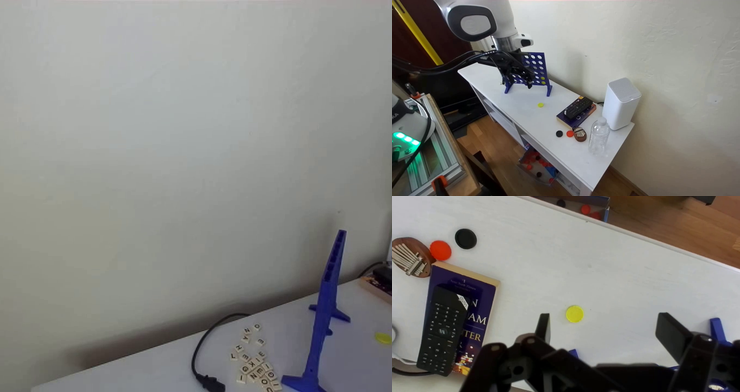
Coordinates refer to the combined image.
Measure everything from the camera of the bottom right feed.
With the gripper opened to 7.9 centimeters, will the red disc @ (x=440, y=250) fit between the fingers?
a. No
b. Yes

b

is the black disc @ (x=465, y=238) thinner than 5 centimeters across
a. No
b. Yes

b

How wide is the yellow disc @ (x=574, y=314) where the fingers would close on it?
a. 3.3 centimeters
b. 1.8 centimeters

a

